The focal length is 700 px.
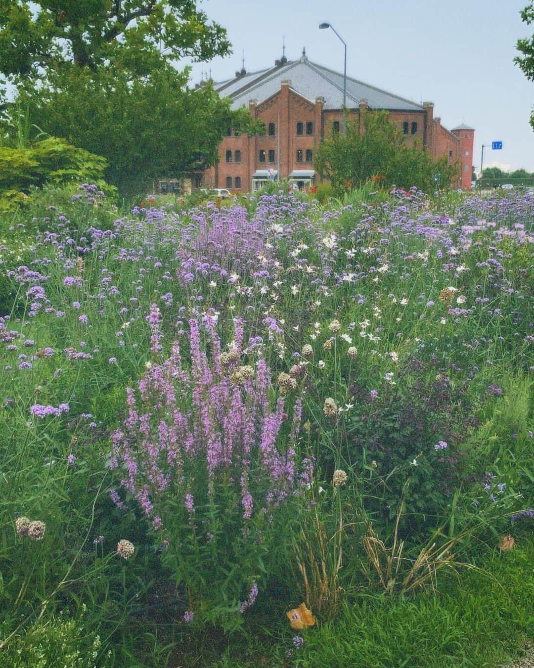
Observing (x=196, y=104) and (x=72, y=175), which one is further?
(x=196, y=104)

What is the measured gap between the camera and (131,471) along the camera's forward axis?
3080mm

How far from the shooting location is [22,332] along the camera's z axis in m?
5.29

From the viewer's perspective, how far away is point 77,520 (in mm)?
3352

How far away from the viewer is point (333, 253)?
7094 mm

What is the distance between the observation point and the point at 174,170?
78.6 ft

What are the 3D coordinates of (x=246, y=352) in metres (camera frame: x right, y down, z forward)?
(-0.12, 0.11, 4.11)

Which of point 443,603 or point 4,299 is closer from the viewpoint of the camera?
point 443,603

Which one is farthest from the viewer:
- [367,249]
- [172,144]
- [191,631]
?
[172,144]

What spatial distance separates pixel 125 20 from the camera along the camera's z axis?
24.8 m

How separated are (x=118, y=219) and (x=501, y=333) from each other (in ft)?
15.0

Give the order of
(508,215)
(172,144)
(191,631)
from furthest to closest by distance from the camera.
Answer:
(172,144) > (508,215) > (191,631)

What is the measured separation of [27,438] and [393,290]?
14.0 feet

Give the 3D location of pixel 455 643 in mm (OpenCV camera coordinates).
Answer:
(801, 1315, 2980)

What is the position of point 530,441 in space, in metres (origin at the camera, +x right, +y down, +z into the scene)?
(1.72, 0.70, 4.57)

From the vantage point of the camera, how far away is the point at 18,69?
2436 centimetres

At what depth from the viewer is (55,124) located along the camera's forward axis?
1989cm

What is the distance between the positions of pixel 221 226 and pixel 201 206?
2.79 meters

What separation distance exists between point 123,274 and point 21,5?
20.5 metres

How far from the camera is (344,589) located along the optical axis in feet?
10.7

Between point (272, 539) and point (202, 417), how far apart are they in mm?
623

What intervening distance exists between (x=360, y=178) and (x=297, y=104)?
49.0 metres

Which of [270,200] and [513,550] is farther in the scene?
[270,200]
